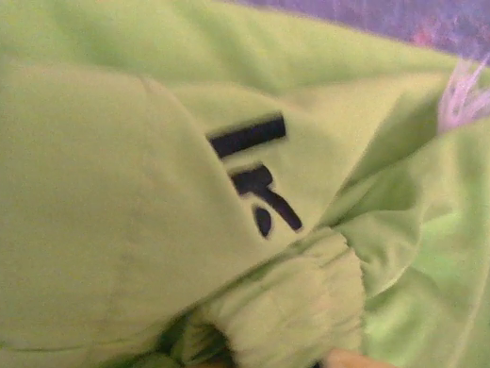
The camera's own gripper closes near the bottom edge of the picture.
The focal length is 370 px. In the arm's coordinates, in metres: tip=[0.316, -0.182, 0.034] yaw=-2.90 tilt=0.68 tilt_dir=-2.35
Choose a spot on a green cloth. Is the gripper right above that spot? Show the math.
Green cloth: at (114, 230)
Spot straight below the gripper: (272, 364)
Error right in the image: about -0.035 m
Error up in the image: about 0.037 m
Image right, in the arm's axes = (cos(yaw), sin(yaw)) = (cos(-2.90), sin(-2.90)) = (-0.971, -0.239)
Image up, in the arm's axes = (-sin(yaw), cos(yaw)) = (0.239, -0.971)
Move = error right * image right + error up * image up = -0.035 * (-0.971, -0.239) + 0.037 * (0.239, -0.971) = (0.043, -0.028) m
Target = tip + move = (0.316, -0.182) + (0.043, -0.028) = (0.359, -0.210) m
Length of the move = sqrt(0.043^2 + (-0.028)^2) = 0.051 m
Lined up (within 0.02 m)? 0.051 >= 0.02, so no
